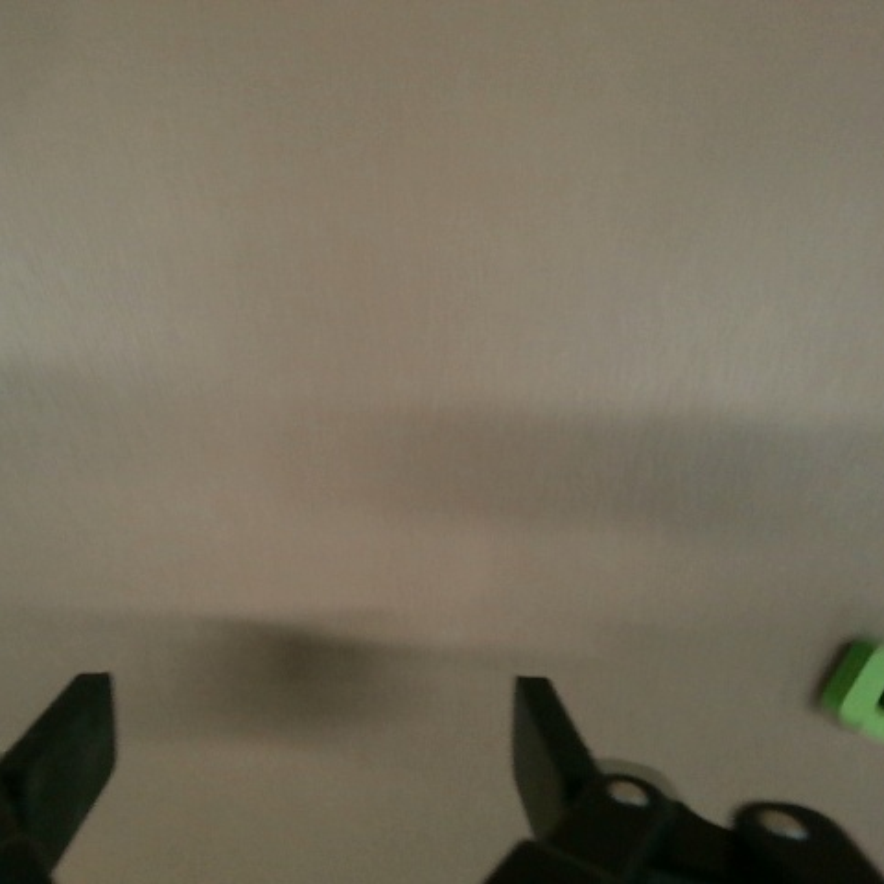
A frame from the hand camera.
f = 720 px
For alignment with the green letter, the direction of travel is right.
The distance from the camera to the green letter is 198 mm.
